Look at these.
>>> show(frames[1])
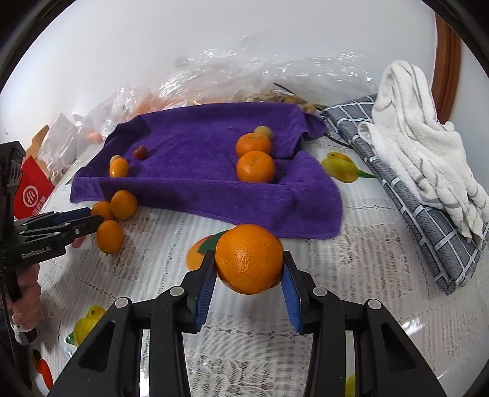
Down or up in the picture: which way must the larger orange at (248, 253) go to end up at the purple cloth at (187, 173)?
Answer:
up
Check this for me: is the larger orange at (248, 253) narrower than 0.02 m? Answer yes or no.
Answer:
no
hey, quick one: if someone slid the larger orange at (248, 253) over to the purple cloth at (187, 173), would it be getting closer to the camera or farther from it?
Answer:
farther
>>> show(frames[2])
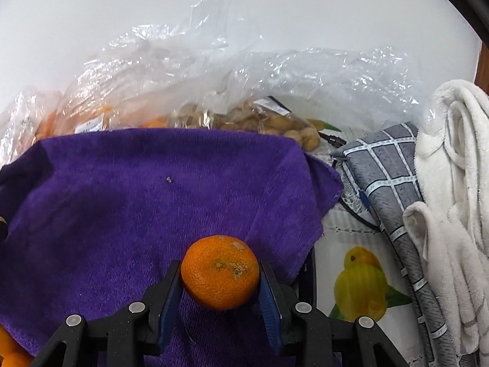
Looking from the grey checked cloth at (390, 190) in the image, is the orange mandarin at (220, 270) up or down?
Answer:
down
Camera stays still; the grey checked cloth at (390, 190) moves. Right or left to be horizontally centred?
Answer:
left
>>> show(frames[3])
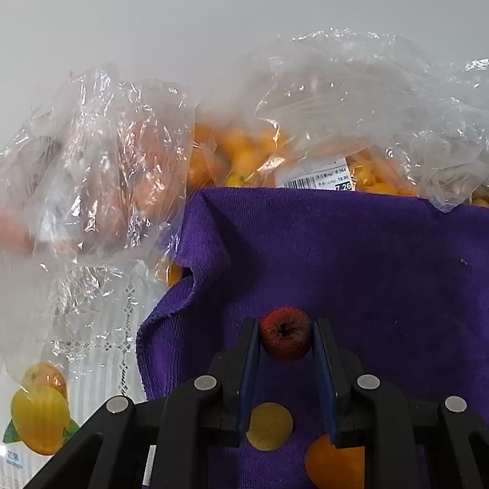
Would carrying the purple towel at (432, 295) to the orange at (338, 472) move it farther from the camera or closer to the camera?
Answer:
closer
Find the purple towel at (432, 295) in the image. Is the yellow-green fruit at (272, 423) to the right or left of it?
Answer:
left
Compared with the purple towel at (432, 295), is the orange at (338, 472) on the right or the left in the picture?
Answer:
left
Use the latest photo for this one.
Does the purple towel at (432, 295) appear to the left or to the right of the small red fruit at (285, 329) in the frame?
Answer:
right
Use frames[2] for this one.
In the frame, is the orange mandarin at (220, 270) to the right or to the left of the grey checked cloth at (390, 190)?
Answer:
left
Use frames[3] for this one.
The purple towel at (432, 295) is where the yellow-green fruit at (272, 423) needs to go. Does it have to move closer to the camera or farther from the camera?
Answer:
farther
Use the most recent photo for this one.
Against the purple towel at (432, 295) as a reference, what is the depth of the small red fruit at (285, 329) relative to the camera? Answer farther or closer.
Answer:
closer
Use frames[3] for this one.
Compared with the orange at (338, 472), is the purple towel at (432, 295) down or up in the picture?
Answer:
up
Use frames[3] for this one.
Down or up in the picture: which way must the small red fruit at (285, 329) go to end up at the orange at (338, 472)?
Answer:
down
